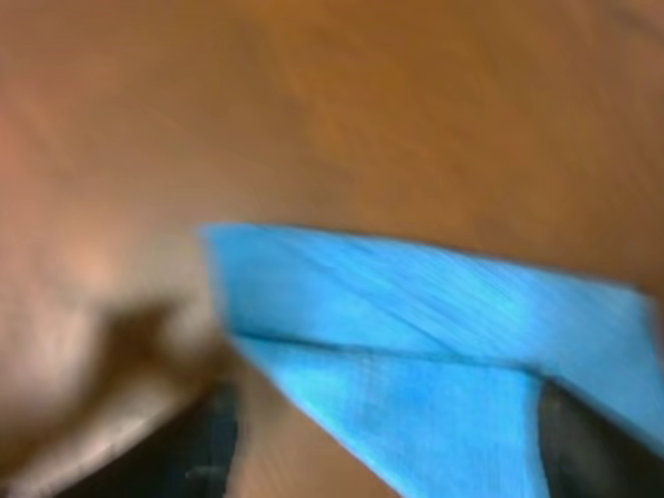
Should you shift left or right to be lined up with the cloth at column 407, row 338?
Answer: Right
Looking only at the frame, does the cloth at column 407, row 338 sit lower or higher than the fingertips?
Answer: Higher
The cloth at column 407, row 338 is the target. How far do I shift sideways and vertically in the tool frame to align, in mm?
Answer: 18 millimeters to the right, 121 millimeters down
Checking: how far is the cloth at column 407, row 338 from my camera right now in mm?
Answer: 320 millimeters
